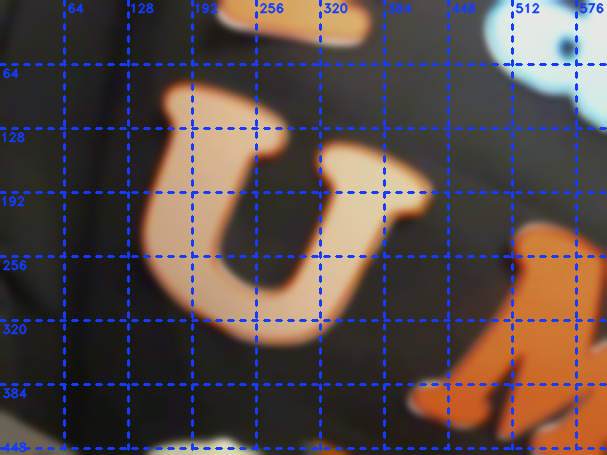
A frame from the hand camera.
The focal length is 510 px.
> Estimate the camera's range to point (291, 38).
about 614 millimeters
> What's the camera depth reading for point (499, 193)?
about 585 millimeters
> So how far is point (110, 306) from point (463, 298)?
about 492 millimeters
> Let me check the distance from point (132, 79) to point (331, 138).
about 295 millimeters
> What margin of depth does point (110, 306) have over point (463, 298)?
about 107 millimeters
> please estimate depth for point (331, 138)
about 619 millimeters
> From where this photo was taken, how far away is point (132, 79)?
about 659 millimeters
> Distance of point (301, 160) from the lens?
about 627 millimeters
